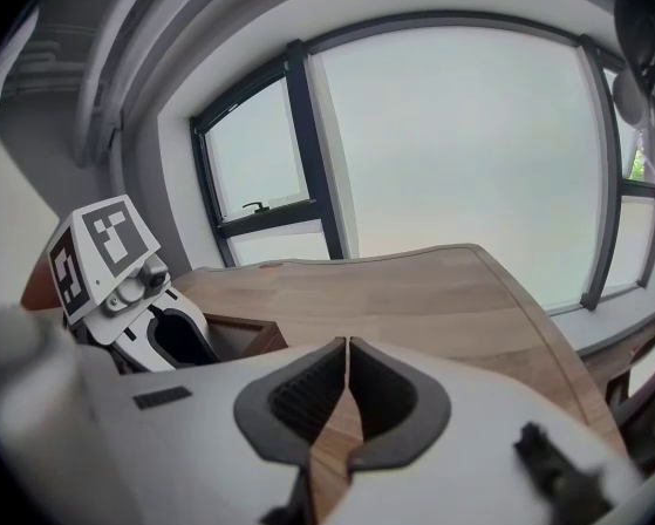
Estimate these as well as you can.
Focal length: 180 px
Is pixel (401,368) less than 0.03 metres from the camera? no
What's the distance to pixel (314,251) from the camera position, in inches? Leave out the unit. 41.4
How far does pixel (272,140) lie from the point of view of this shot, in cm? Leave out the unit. 87.0
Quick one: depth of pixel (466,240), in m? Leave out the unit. 0.723
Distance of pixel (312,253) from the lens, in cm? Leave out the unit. 106.6
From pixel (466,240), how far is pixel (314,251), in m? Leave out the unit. 0.839
